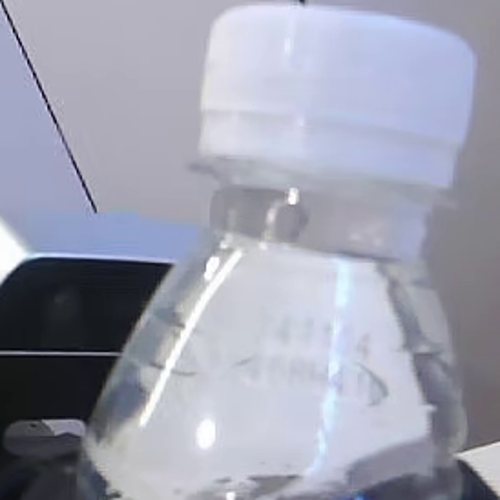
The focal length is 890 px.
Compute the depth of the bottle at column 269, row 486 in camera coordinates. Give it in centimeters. 9.1
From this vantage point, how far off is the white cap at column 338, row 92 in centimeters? 9.4
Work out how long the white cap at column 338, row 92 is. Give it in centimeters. 3.0
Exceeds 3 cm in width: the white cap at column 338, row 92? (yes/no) No
